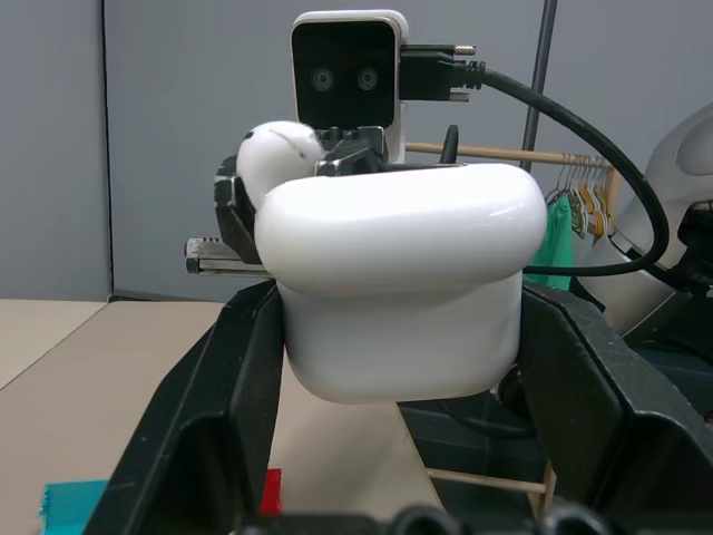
Q1. Compared with the case near (394,279), is the point at (320,112) closer to the camera?
A1. No.

Q2. I'm wondering how far the point at (559,109) is from the case near (394,279). Answer in a sentence.
A2. I get 0.151 metres.

Q3. Which is nearer to the camera, would you say: the point at (302,26) or the point at (438,188)? Answer in a sentence.
A3. That's the point at (438,188).

Q4. So how far is the point at (597,489) from the point at (302,26)? Tell me briefly.
A4. Around 0.178 metres, point to point.

Q5. How far away does the point at (559,109) sit from the point where this was shot? Tell me briefly.
A5. About 0.183 metres.

